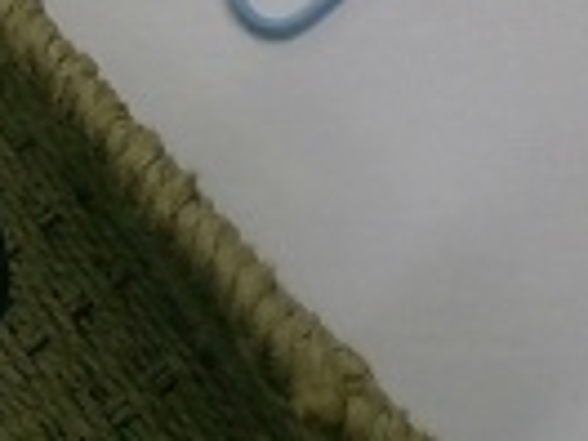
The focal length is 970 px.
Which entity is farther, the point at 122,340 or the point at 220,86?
the point at 220,86

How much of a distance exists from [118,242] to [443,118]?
0.08 metres

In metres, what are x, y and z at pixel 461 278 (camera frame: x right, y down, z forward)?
(0.039, 0.013, 0.219)

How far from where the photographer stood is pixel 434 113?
9.54 inches

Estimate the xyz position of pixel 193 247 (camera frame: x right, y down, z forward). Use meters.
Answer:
(-0.009, 0.002, 0.094)

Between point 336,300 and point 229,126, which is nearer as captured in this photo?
point 336,300

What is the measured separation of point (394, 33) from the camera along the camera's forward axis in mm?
257

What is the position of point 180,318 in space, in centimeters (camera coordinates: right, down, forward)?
(-2.4, 2.2, 22.1)

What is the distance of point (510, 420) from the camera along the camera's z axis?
0.658 feet

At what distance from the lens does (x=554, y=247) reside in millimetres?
220

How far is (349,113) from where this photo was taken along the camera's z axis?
245mm

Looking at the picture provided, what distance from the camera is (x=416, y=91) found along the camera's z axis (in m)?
0.25

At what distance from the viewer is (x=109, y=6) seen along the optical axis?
27.0cm

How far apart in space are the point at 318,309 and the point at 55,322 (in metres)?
0.06

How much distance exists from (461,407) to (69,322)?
8.8 centimetres

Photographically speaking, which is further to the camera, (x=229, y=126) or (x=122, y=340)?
(x=229, y=126)

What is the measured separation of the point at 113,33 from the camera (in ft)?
0.87

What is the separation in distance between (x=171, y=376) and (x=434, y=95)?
0.312 feet

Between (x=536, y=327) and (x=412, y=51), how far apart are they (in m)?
0.08

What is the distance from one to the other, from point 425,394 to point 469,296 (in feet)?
0.08

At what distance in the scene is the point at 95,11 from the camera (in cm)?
27.0
